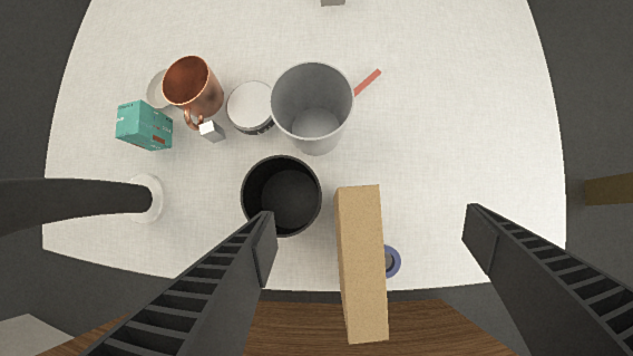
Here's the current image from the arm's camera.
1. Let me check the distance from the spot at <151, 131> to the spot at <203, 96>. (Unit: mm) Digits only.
102
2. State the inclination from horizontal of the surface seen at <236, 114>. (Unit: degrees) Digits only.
1
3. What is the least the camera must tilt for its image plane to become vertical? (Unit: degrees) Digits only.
83
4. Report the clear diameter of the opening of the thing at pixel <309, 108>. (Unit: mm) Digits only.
94
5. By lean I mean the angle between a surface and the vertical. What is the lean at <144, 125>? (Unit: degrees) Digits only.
1
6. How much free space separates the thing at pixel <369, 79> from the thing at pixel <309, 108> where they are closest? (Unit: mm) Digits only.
39
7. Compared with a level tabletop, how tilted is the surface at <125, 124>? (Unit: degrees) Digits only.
0
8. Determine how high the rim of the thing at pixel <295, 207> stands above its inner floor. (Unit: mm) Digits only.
94
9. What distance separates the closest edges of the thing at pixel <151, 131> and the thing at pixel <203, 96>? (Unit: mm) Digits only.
30
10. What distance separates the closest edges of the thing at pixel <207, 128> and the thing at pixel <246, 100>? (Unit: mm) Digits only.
19
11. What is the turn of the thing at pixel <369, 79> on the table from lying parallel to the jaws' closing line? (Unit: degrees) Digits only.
43
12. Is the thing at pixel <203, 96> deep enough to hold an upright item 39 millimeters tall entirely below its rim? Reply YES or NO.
YES
